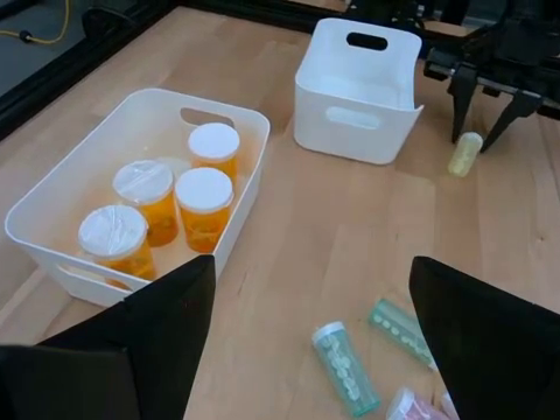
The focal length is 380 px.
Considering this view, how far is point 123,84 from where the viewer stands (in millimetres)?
522

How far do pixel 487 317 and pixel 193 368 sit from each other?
0.214ft

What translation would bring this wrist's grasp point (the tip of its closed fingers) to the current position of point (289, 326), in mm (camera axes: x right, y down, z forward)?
(-1, 75, 200)

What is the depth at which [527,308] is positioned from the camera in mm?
72

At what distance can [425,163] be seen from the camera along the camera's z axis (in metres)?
0.465

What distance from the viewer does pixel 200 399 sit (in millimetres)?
265

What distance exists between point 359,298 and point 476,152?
0.246m

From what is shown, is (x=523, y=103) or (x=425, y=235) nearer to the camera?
(x=425, y=235)

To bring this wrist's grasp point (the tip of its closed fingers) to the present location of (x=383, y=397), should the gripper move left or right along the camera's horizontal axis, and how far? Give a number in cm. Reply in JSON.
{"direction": "right", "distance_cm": 6.7}

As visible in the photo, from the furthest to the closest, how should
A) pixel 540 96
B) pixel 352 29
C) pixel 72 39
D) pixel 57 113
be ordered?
pixel 72 39, pixel 352 29, pixel 57 113, pixel 540 96

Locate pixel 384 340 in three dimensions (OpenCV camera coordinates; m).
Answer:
(0.085, 0.107, 0.308)

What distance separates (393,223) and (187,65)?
389mm

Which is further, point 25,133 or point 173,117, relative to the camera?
point 25,133

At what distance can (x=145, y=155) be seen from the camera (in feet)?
1.309

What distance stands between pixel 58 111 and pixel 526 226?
0.567 meters

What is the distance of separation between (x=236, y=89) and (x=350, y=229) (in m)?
0.281

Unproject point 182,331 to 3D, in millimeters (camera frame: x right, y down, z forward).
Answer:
(-21, 26, 81)

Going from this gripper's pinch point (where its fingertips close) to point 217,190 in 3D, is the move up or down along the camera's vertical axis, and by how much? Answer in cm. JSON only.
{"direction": "up", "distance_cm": 3.6}

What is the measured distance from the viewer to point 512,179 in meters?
0.462

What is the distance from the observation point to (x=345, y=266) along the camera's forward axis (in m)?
0.353

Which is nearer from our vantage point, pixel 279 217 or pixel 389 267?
pixel 389 267

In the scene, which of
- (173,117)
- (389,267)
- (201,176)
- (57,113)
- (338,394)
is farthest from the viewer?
(57,113)

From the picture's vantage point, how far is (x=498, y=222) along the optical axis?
41.1cm

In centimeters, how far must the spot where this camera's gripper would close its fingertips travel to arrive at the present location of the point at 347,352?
19.7

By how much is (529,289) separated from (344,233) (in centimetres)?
18.0

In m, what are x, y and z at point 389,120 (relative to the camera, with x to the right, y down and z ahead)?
(0.117, -0.096, 0.406)

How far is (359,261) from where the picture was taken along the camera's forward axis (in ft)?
1.174
